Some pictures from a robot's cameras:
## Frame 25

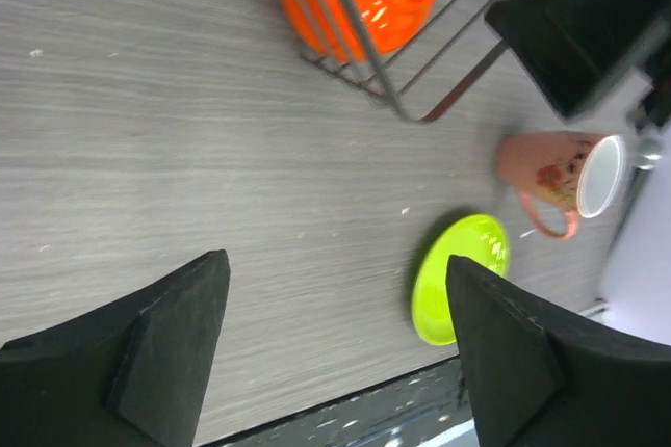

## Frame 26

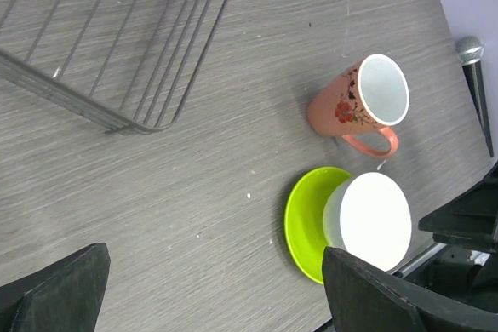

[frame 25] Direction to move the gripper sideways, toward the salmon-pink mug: right.
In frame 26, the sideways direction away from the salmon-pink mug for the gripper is left.
